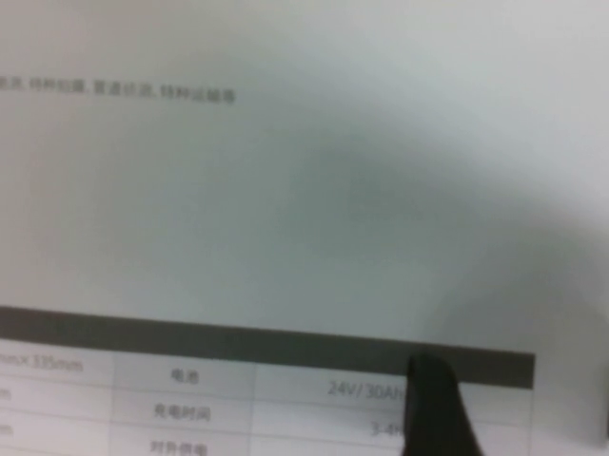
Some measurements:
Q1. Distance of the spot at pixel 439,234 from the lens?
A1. Depth: 11.9cm.

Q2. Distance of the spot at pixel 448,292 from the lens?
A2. Depth: 11.9cm.

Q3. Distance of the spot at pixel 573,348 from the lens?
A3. Depth: 11.7cm.

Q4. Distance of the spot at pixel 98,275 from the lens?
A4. Depth: 12.7cm.

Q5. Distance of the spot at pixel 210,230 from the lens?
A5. Depth: 12.4cm.

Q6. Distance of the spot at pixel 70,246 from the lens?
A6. Depth: 12.7cm.

